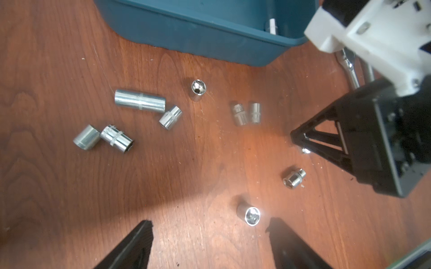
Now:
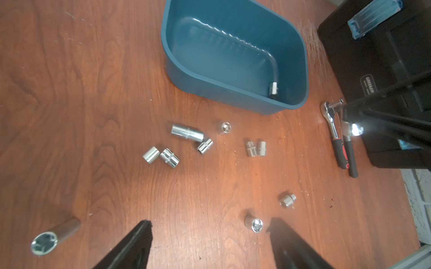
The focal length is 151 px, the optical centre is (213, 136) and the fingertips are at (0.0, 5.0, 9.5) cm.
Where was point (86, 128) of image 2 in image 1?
out of view
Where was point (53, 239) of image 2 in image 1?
out of view
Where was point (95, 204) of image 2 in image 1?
[13, 215]
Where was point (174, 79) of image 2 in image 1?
[114, 24]
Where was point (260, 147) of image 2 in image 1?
[252, 112]
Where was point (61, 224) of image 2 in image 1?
out of view
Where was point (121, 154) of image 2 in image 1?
[45, 140]
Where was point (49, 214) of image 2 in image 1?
out of view
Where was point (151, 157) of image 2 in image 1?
[86, 140]
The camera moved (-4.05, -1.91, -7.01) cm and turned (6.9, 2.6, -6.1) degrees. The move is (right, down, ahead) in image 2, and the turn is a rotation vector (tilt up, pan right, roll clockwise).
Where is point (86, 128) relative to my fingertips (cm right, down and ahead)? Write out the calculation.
In image 1: out of view, so can't triangulate
Estimated depth ~ 19.6 cm
Right of the camera = (x - centre x) * depth / focal length = (86 - 213) * 19.6 / 151 = -16.5 cm
Down from the camera = (y - centre y) * depth / focal length = (128 - 136) * 19.6 / 151 = -1.0 cm
Offset = (right, down, depth) - fingertips = (-16.5, -1.0, 19.6) - (0.0, 5.0, 9.5) = (-16.5, -6.0, 10.1) cm
Between the fingers? no
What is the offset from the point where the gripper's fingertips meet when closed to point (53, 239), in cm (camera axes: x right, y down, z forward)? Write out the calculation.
In image 1: out of view, so can't triangulate
Estimated depth ~ 13.3 cm
Right of the camera ~ -14.1 cm
Down from the camera ~ 8.5 cm
Offset = (right, down, depth) - fingertips = (-14.1, 8.5, 13.3) - (0.0, 5.0, 9.5) = (-14.1, 3.5, 3.8) cm
Between the fingers? no
